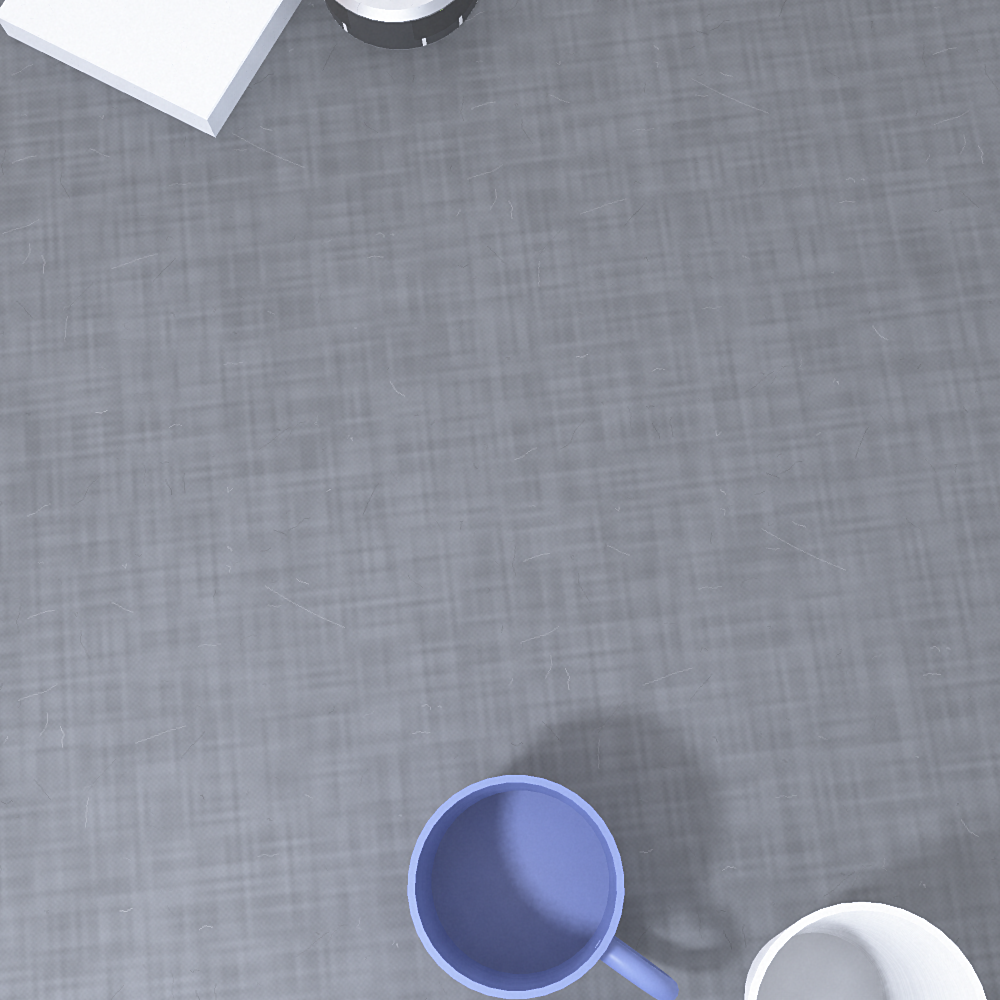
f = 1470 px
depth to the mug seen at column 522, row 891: 66 cm
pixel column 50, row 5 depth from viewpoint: 76 cm
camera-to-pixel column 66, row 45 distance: 75 cm
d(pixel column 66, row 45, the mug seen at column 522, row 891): 48 cm
